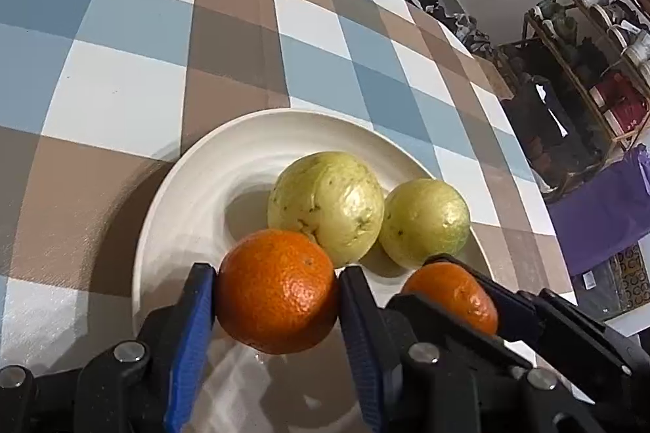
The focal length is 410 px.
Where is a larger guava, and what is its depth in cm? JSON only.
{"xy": [326, 206], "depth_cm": 14.8}
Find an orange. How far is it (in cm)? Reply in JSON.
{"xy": [277, 290], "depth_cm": 10.8}
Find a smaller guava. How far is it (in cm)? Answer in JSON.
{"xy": [425, 223], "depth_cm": 17.9}
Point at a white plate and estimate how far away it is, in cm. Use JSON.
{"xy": [184, 213], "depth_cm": 15.4}
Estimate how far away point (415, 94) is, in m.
0.336
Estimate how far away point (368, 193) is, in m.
0.155
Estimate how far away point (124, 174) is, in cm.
16.6
